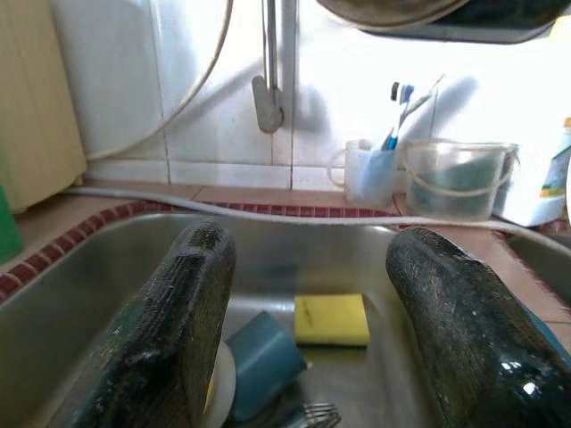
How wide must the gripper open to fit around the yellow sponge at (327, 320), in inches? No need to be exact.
4 in.
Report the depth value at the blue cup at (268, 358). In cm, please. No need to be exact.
37 cm.
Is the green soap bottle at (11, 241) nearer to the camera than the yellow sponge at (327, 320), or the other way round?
The green soap bottle.
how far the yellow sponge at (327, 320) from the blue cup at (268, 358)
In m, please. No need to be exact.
0.12 m.
